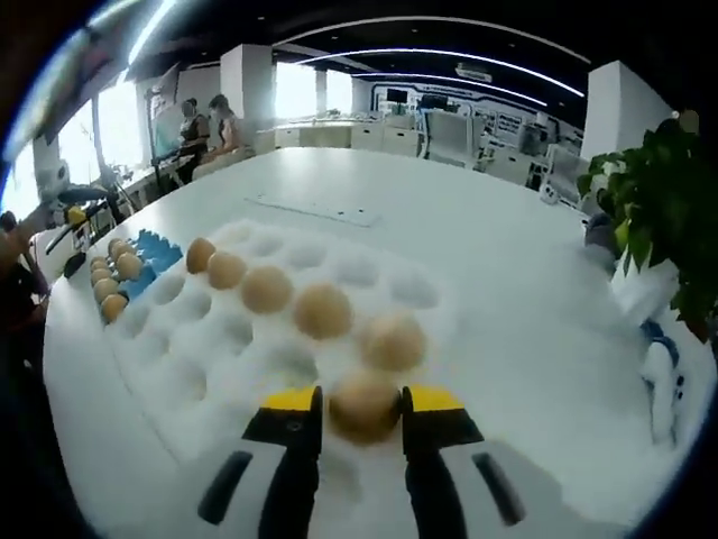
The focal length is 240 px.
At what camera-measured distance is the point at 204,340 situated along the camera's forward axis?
141mm

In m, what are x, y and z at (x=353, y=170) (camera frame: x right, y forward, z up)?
(-0.023, 0.594, 0.289)

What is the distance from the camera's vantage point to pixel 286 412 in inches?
3.05

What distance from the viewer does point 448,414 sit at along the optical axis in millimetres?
74

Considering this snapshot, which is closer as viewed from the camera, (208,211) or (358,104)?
(208,211)

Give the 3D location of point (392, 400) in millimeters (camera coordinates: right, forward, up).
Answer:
(14, 99, -58)

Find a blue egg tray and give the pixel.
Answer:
(152, 253)

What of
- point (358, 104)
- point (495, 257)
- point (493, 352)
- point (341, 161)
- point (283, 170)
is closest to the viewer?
point (493, 352)

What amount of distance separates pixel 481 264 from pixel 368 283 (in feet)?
0.549

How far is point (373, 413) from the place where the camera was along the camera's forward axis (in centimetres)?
9.3

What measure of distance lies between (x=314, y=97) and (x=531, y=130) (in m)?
5.458

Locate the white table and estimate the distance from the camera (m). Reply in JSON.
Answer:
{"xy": [505, 326], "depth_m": 0.197}

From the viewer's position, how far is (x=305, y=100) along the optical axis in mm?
4765

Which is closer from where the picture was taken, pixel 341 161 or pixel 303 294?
pixel 303 294

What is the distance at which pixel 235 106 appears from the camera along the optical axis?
9.351 ft

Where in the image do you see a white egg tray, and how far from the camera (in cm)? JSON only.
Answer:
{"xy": [213, 337], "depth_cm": 14.4}

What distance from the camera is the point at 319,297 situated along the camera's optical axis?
152 millimetres

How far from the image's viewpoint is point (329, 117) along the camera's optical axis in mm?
5026

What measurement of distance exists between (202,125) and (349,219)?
275.5 centimetres

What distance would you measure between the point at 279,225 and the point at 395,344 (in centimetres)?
28.2
